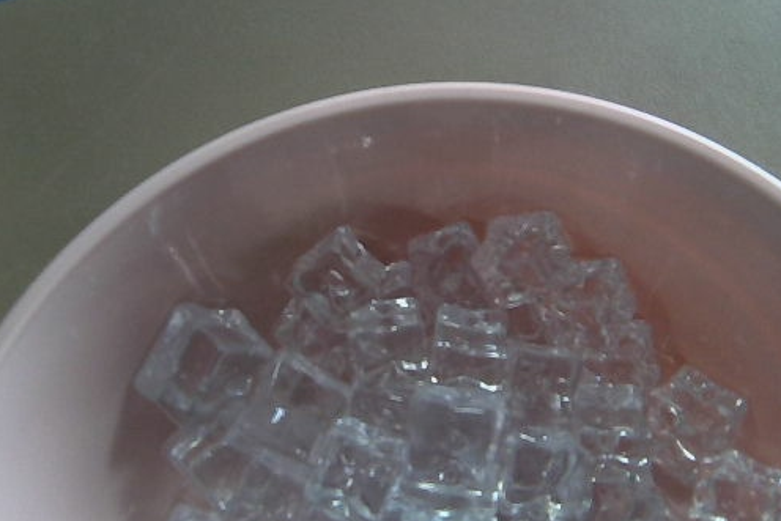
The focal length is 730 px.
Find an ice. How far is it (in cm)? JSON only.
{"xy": [207, 359], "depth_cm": 18.7}
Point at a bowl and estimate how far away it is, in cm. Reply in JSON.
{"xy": [49, 488], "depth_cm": 16.1}
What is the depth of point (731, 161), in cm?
13.4
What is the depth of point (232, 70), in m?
0.239
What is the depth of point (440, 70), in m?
0.238
